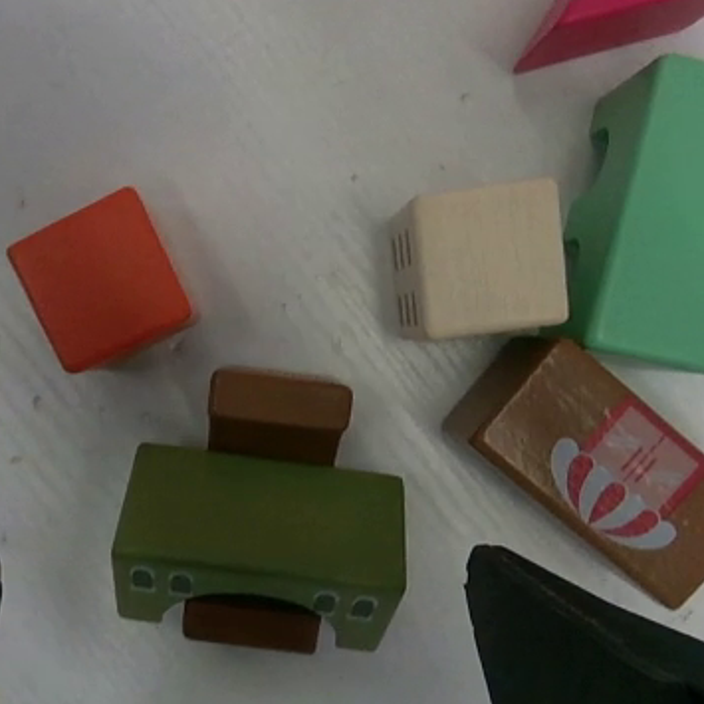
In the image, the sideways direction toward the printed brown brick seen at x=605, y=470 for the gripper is right.
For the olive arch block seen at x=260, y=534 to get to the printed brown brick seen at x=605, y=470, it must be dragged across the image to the right.
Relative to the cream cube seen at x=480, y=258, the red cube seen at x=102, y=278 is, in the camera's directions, 75 mm to the left, 3 mm down and 2 mm forward.
